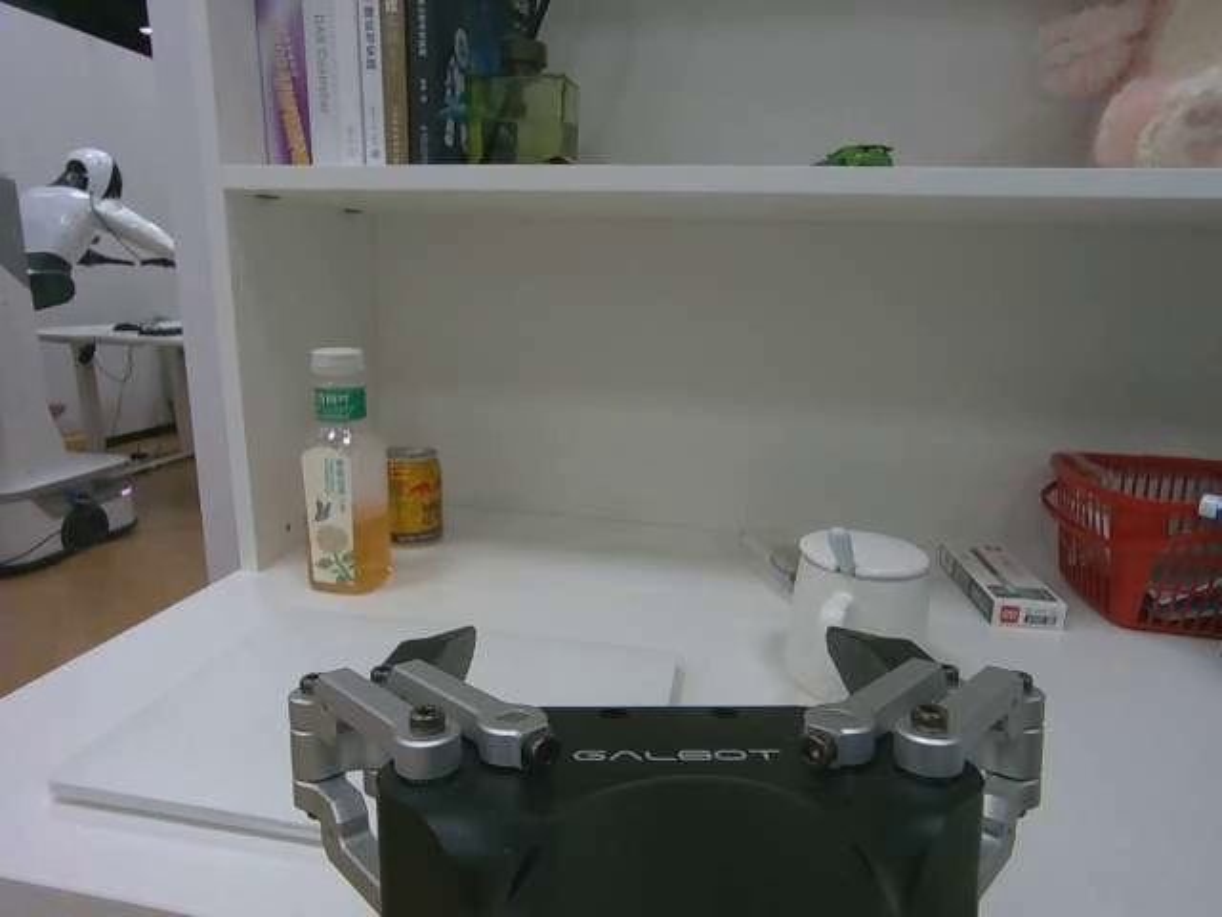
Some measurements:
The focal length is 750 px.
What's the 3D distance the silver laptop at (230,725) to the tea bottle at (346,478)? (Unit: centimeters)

approx. 22.3 centimeters

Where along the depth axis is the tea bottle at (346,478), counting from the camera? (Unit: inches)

approx. 23.6 inches

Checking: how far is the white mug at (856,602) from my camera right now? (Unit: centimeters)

approx. 46.6 centimeters

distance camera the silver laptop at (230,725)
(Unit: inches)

approx. 16.8 inches

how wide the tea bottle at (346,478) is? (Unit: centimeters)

approx. 6.7 centimeters

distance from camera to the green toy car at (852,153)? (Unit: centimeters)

approx. 55.1 centimeters

